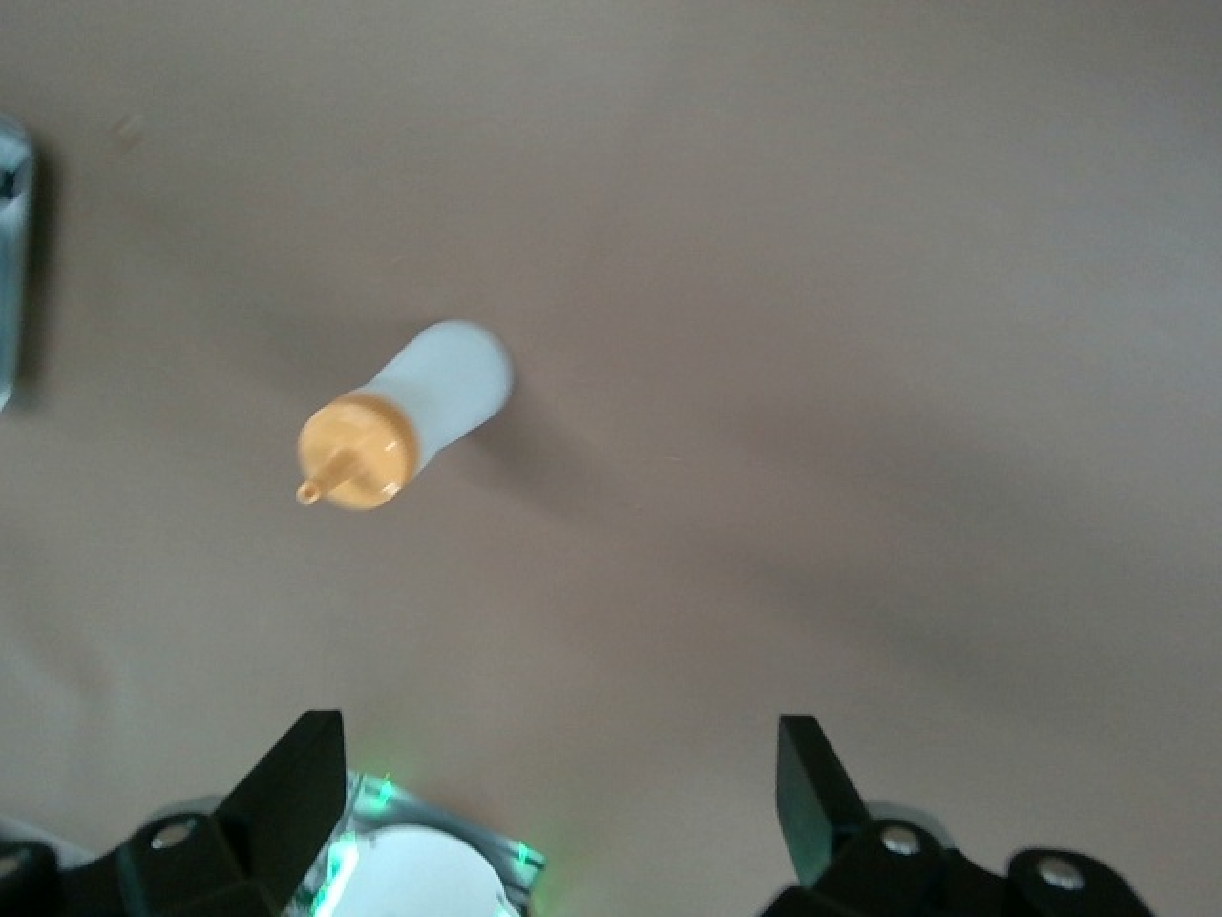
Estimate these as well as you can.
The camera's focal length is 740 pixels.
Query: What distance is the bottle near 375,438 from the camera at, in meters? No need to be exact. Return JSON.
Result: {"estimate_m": 0.34}
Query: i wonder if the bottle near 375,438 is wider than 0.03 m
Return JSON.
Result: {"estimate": true}
